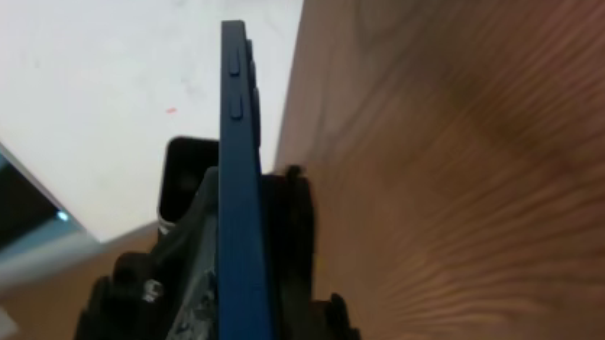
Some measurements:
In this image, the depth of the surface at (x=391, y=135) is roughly 44.5 cm.
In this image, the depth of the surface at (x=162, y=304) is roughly 14.7 cm.
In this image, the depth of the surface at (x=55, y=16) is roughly 34.2 cm.
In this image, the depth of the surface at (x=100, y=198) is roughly 65.2 cm.
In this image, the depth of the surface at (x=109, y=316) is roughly 15.9 cm.
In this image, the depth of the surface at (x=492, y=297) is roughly 41.2 cm.
